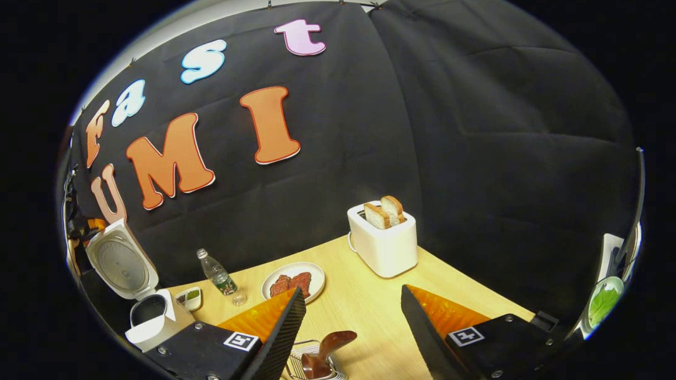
> From the camera, how far is point (323, 98)? A rough figure will do.
65cm.
> Could you estimate how far point (475, 309) is from the camera? A rough figure will do.
26cm.
> Point (312, 293) and the wooden table @ (378, 322): which one is nearer to the camera?
The wooden table @ (378, 322).
> What's the depth to point (400, 328)? A rough figure will do.
29cm.
> How far off is the white toaster @ (383, 240) from whoever took this picture? A rough figure will do.
42cm.
> How far off is the white toaster @ (383, 240) from the wooden table @ (378, 322)? A rough figure will do.
21cm.
> Range to point (462, 256)? A rough figure will do.
68cm.
